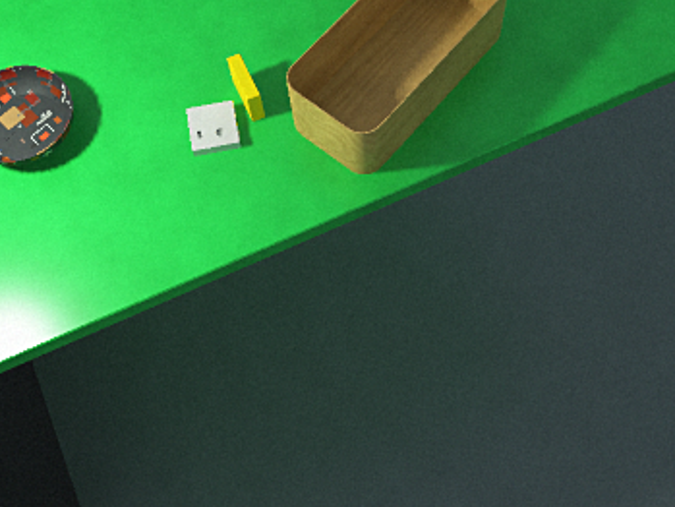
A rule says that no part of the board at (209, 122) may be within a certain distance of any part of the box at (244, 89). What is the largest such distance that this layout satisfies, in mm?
13
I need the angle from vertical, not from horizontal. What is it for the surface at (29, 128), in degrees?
90
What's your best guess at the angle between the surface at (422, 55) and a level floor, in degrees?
0
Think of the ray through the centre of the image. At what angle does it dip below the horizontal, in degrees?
66
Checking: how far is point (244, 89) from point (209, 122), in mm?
65
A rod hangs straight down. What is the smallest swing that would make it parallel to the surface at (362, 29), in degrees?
1
